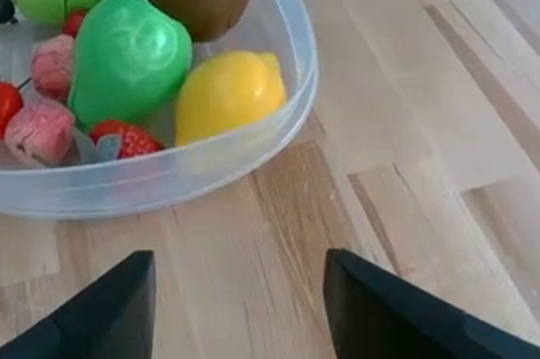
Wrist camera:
[request] How much do the fingers need to go left or right to get in line with the produce at (132, 50)? Use cm. Positive means left.
[reply] 3.8
[request] Determine the left-right offset of the small dark berry at (0, 12) from the fingertips. Use cm. Count left as positive.
[reply] 11.2
[request] How far is the yellow lemon at (231, 92) from my fingertips? Use cm.
[reply] 11.8
[request] Determine if the end effector, advanced 5.4 centimeters along its pointing direction, would still be short of the produce at (132, 50).
[reply] Yes.
